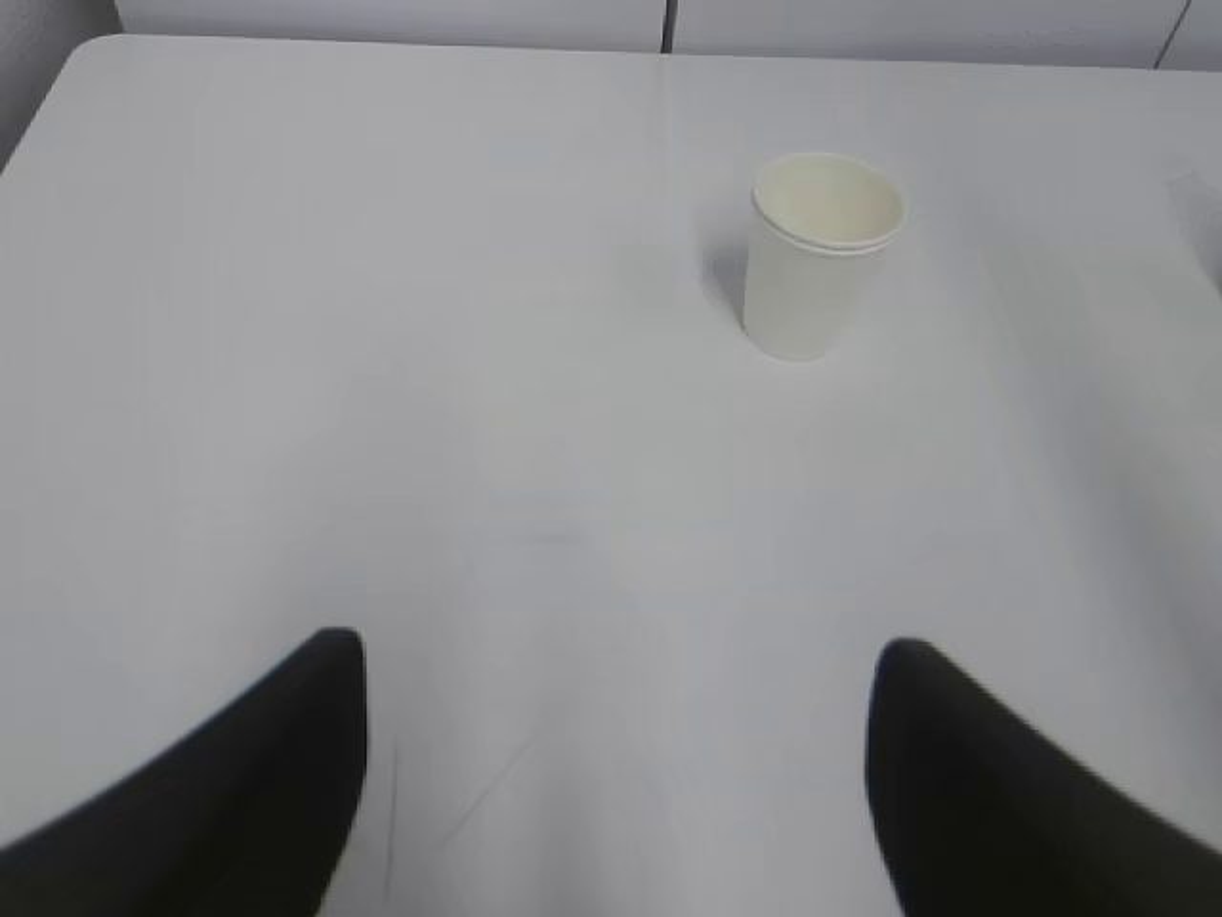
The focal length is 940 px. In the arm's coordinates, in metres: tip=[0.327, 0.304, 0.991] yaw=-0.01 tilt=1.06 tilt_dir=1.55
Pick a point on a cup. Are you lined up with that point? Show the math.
Cup: pixel (821, 253)
Spot straight below the gripper: below the picture
Gap right in the picture ≈ 0.093 m
Gap up in the picture ≈ 0.278 m
Picture right, in the arm's axes = (cos(yaw), sin(yaw)) = (cos(-0.01), sin(-0.01)) = (1.000, -0.010)
Picture up, in the arm's axes = (-sin(yaw), cos(yaw)) = (0.010, 1.000)
Move = gap right × picture right + gap up × picture up = 0.093 × (1.000, -0.010) + 0.278 × (0.010, 1.000) = (0.096, 0.277) m
New position = tip + move = (0.327, 0.304) + (0.096, 0.277) = (0.423, 0.581) m
Length of the move = √(0.096² + 0.277²) = 0.293 m
Lined up (within 0.02 m)? 0.293 ≥ 0.02, so no
